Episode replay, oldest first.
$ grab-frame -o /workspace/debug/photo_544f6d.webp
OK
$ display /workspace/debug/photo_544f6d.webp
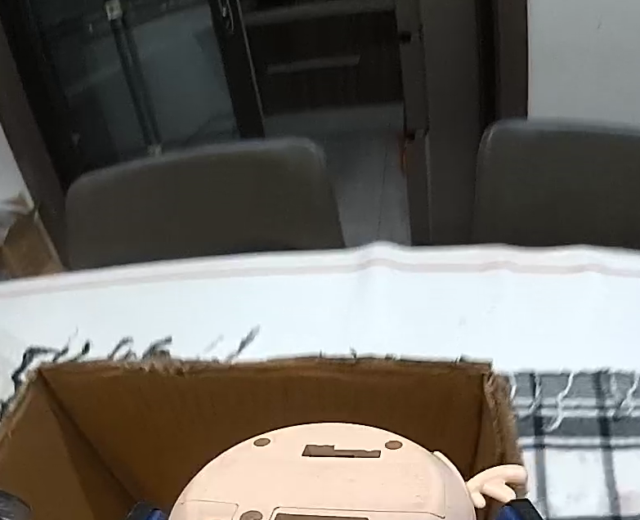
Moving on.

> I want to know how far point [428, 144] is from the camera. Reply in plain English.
Looking through the camera, point [428, 144] is about 1.56 m away.
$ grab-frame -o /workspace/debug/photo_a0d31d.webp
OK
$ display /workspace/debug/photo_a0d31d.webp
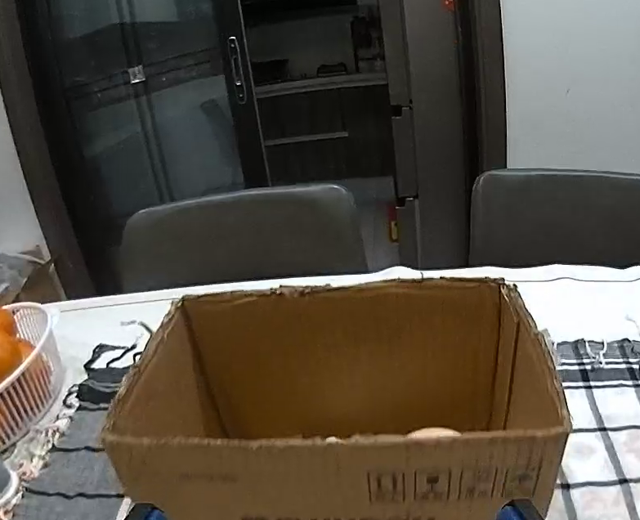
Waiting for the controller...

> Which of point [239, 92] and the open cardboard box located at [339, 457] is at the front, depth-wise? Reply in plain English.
Weighing point [239, 92] against the open cardboard box located at [339, 457] for camera distance, the nearer is the open cardboard box located at [339, 457].
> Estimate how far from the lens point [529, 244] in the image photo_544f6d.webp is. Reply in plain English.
From the lens, point [529, 244] in the image photo_544f6d.webp is about 0.55 m away.
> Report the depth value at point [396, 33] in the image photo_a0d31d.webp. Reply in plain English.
The camera sees point [396, 33] in the image photo_a0d31d.webp at a depth of 1.51 m.
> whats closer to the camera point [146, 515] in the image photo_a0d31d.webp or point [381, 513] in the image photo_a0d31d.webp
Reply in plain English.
Between point [381, 513] in the image photo_a0d31d.webp and point [146, 515] in the image photo_a0d31d.webp, the nearer to the camera turns out to be point [146, 515] in the image photo_a0d31d.webp.
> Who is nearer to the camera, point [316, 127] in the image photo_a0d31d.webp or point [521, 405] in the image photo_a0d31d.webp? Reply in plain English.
Comparing point [316, 127] in the image photo_a0d31d.webp with point [521, 405] in the image photo_a0d31d.webp, the nearer to the camera is point [521, 405] in the image photo_a0d31d.webp.
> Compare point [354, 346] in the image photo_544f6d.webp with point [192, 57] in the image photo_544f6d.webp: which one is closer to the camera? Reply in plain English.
Looking at point [354, 346] in the image photo_544f6d.webp and point [192, 57] in the image photo_544f6d.webp, the camera sits closer to point [354, 346] in the image photo_544f6d.webp.
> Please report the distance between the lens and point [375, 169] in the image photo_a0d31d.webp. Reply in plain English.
Point [375, 169] in the image photo_a0d31d.webp lies at roughly 3.43 m from the camera.
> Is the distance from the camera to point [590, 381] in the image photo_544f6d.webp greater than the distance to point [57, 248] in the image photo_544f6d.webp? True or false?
False
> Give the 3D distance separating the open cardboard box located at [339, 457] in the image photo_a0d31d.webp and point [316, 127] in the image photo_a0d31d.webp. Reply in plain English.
The open cardboard box located at [339, 457] in the image photo_a0d31d.webp and point [316, 127] in the image photo_a0d31d.webp are 3.33 m apart.
